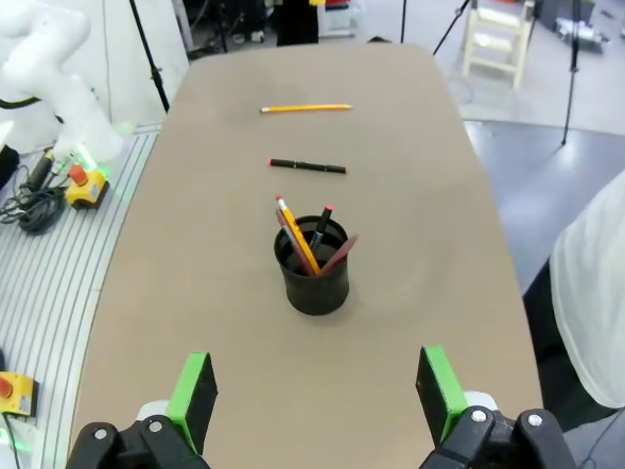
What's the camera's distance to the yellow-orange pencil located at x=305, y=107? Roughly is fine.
73 centimeters
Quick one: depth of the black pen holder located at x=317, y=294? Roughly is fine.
43 centimeters
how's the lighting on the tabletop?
bright and fairly even
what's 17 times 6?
17 times 6 is 102.
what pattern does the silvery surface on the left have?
long parallel grooves
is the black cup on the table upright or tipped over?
It's standing upright.
